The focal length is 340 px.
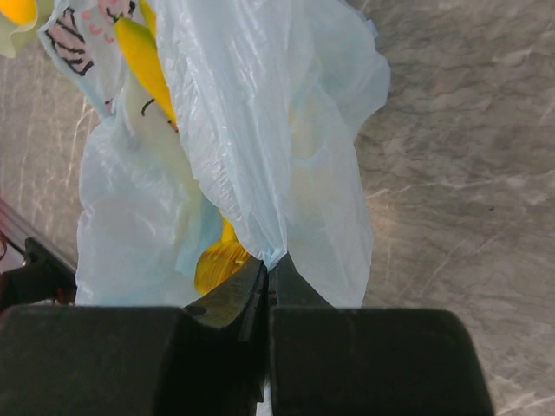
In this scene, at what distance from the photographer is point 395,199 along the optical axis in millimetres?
227

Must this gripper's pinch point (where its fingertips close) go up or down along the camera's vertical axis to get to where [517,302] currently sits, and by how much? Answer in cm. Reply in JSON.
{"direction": "down", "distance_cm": 3.8}

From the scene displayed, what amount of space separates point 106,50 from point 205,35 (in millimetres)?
144

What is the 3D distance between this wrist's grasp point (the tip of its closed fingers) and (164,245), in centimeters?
11.3

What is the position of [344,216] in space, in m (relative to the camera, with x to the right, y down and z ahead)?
(0.033, 0.005, 0.186)

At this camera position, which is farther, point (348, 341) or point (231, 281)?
point (231, 281)

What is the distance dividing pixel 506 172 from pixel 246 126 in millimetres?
154

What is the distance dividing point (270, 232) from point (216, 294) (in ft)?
0.12

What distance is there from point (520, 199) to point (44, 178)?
62.2 cm

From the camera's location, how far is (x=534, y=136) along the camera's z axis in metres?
0.18

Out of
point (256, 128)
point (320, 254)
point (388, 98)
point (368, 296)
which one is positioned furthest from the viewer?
point (368, 296)

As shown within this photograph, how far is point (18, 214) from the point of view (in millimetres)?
633

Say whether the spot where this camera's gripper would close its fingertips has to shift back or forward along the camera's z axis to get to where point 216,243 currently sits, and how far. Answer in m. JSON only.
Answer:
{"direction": "forward", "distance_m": 0.085}

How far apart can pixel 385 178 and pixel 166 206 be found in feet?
0.49

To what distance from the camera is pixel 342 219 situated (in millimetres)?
185

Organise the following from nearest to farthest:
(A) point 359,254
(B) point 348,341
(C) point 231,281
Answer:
(B) point 348,341 < (C) point 231,281 < (A) point 359,254

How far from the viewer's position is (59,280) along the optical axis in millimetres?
548

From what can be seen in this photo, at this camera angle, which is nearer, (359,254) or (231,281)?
(231,281)

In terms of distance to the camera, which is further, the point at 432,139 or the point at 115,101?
the point at 115,101

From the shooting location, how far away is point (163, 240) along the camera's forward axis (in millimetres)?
232

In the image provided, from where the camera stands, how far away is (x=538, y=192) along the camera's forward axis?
0.18 meters

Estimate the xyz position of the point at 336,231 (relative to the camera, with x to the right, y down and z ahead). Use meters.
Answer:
(0.027, 0.014, 0.180)

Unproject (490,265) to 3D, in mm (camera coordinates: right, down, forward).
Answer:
(123, 35, 202)

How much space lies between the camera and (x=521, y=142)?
18.3 cm

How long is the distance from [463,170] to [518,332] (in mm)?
101

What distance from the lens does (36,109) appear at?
20.12 inches

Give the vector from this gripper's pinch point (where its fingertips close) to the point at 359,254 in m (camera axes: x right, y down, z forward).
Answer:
(0.048, 0.009, 0.046)
